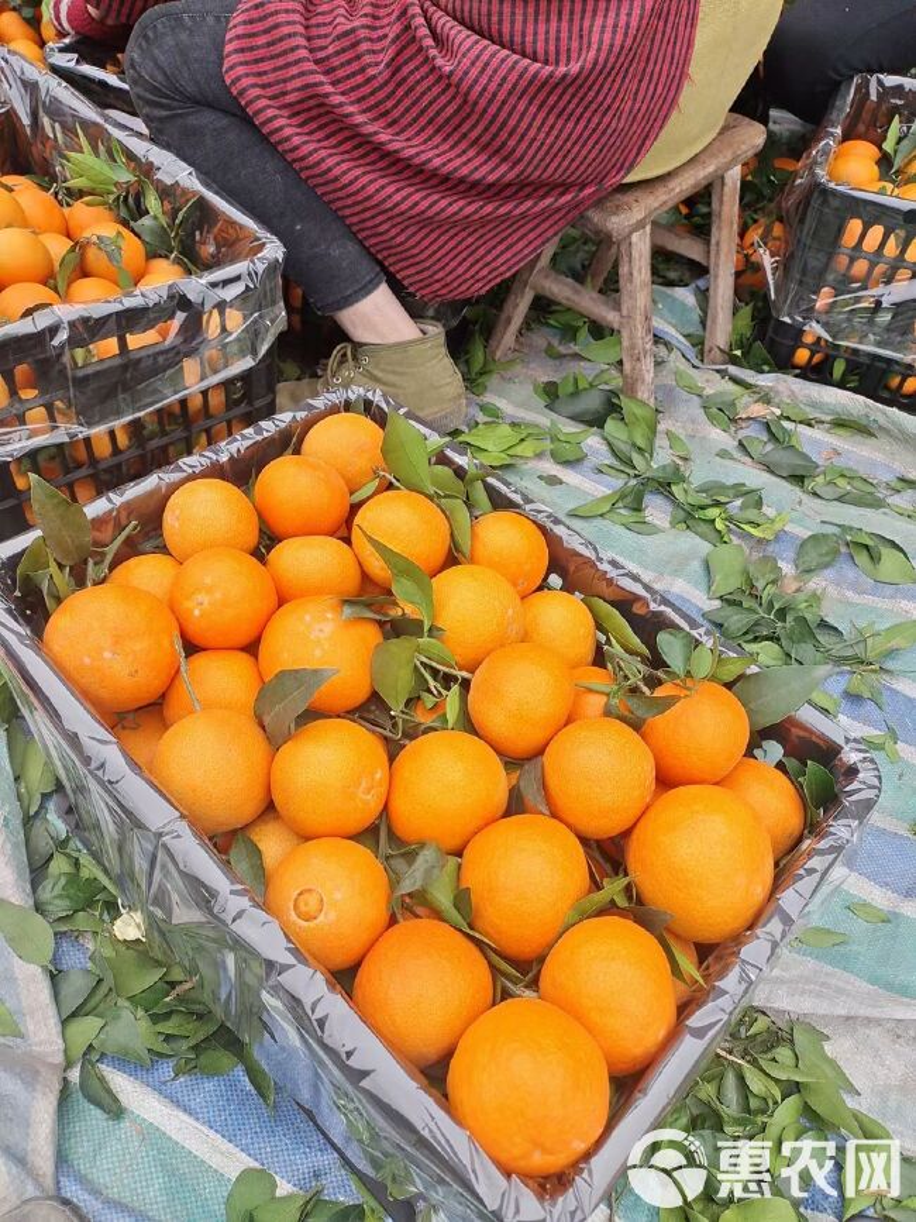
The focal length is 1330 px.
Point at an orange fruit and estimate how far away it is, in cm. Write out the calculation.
Position in the image: (530, 1087)
Endpoints: (499, 1004), (561, 1170)
Size in pixels = √((561 − 499)² + (1170 − 1004)²) = 177 px
Actual size ≈ 9.0 cm
Depth = focal length × actual size ÷ size in pixels = 1330 × 9.0 ÷ 177 = 67.6 cm
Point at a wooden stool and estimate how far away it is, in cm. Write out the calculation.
Position in the image: (637, 255)
Endpoints: (493, 360), (764, 140)
Size in pixels = √((764 − 493)² + (360 − 140)²) = 349 px
Actual size ≈ 38.0 cm
Depth = focal length × actual size ÷ size in pixels = 1330 × 38.0 ÷ 349 = 144.8 cm
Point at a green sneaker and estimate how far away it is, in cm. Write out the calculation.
Position in the image: (398, 377)
Endpoints: (282, 384), (462, 382)
Size in pixels = √((462 − 282)² + (384 − 382)²) = 180 px
Actual size ≈ 17.8 cm
Depth = focal length × actual size ÷ size in pixels = 1330 × 17.8 ÷ 180 = 131.5 cm
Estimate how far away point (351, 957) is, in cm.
74.5
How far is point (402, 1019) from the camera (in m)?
0.711
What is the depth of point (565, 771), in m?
0.774
